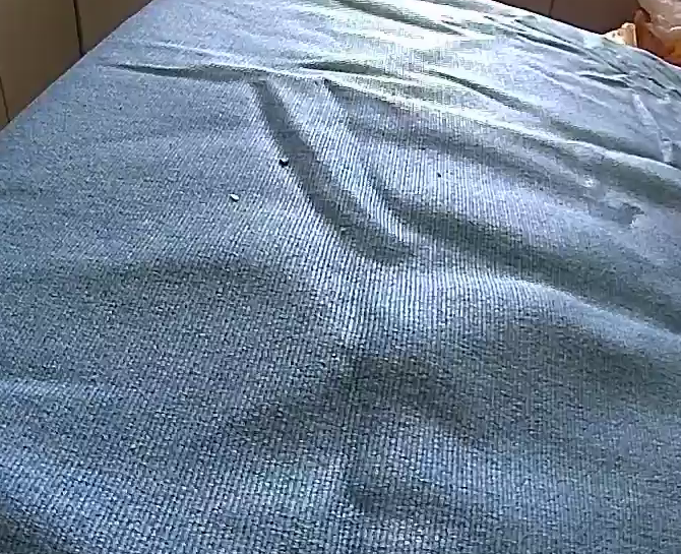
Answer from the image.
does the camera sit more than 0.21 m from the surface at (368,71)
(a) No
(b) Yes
b
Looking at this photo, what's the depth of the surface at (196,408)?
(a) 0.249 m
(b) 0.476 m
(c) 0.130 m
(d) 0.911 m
c
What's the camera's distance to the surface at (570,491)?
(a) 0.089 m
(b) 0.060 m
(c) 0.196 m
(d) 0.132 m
d
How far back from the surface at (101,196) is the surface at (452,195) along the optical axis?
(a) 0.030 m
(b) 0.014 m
a
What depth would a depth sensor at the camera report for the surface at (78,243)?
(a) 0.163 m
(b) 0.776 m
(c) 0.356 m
a
